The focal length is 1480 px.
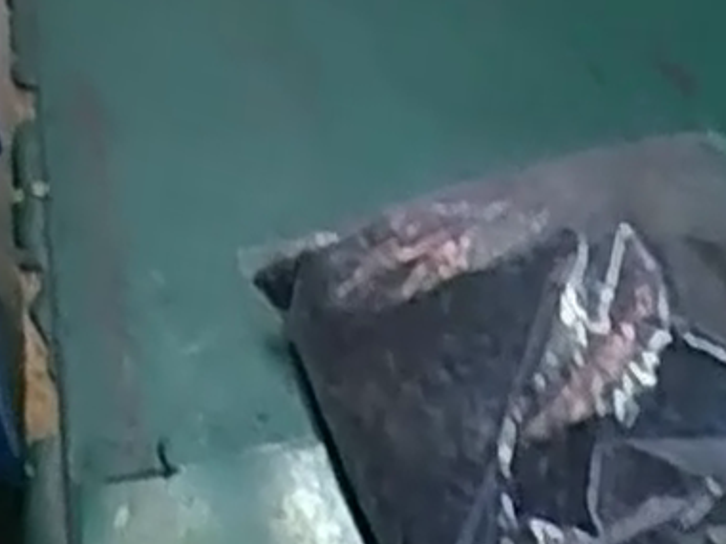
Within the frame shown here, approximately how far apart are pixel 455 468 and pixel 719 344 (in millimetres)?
96

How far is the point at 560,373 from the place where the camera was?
0.474 meters

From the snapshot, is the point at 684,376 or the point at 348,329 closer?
the point at 684,376

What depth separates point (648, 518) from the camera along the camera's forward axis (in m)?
0.415

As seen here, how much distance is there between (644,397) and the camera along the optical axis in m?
0.447

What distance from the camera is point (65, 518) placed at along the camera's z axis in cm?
55.0

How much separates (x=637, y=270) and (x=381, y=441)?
0.107m

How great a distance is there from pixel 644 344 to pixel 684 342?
1.3 centimetres

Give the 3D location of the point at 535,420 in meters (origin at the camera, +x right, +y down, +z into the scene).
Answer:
(0.055, 0.047, 0.463)

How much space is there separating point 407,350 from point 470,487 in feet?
0.209

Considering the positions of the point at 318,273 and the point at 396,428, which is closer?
the point at 396,428

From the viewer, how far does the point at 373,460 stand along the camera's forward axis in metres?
0.519

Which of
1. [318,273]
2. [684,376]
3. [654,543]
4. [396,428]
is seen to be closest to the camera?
[654,543]

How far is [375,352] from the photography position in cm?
53.7

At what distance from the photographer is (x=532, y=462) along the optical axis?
454 mm

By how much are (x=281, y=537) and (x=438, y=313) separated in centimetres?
9.9

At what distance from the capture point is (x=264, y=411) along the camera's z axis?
1.917 ft

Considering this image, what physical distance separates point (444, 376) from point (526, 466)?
0.064m

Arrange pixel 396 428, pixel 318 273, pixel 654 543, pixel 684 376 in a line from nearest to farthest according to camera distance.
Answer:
1. pixel 654 543
2. pixel 684 376
3. pixel 396 428
4. pixel 318 273

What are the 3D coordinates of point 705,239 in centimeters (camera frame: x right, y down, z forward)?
(12.2, -1.2, 52.4)

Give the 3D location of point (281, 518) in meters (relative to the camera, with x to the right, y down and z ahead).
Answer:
(-0.030, 0.091, 0.541)

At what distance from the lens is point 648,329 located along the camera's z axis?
0.467 m

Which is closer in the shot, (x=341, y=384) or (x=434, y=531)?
(x=434, y=531)
